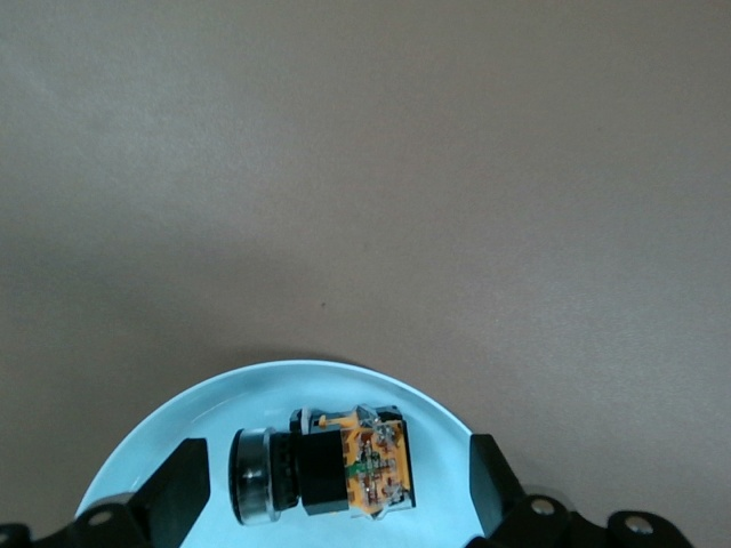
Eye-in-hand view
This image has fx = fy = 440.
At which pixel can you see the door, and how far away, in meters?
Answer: I don't see a door.
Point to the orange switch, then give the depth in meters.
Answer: (342, 461), 0.164 m
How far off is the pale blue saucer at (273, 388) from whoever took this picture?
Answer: It's about 0.184 m away.
